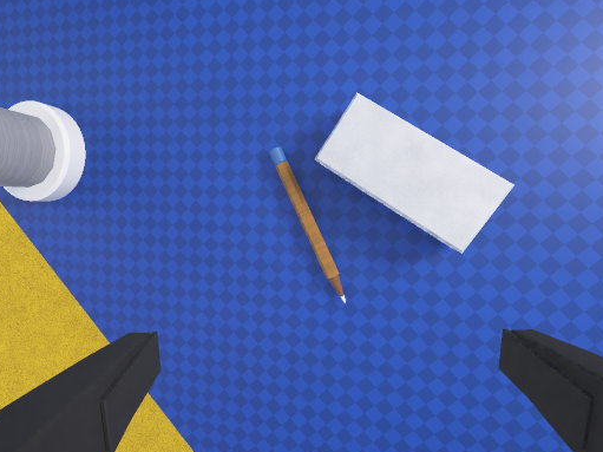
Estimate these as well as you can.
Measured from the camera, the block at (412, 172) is 225 mm away.
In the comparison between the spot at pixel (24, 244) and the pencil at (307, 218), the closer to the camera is the pencil at (307, 218).
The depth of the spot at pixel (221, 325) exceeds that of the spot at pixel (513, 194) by 48 mm.
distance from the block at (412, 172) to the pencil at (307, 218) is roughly 83 mm
